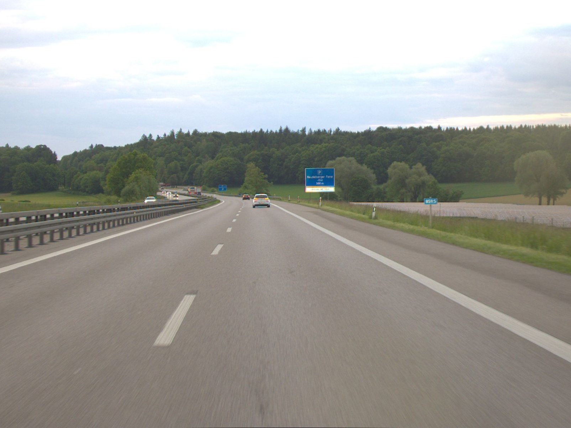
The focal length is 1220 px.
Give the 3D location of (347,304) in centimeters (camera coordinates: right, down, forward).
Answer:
(87, 126, 1718)

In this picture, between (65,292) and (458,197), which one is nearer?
(65,292)

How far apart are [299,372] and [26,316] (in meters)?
5.94

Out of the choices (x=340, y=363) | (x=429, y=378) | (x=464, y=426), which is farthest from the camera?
(x=340, y=363)

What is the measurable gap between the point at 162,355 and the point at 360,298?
680 centimetres

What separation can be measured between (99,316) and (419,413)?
297 inches

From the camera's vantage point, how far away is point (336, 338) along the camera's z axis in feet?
43.2

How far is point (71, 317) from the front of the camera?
15.5 metres

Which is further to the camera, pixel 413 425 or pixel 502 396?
pixel 502 396

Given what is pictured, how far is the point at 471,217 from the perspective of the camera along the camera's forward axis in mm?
50001

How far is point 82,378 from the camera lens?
10258mm

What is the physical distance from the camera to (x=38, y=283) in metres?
21.0

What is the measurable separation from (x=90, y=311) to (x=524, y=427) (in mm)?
8983

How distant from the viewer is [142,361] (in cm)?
1137

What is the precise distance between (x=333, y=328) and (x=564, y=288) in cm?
739

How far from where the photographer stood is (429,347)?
12468 mm

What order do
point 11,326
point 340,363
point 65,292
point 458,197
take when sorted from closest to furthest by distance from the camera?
point 340,363, point 11,326, point 65,292, point 458,197

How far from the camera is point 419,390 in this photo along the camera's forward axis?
9.69m

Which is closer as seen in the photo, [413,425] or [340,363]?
[413,425]

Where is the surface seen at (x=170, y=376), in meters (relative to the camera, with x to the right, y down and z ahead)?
(-0.97, 1.38, 10.40)

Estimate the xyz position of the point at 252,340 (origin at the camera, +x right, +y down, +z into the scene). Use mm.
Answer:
(-359, 1350, 13114)

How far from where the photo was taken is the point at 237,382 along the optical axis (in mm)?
10142

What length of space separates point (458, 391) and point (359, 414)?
1.32 metres
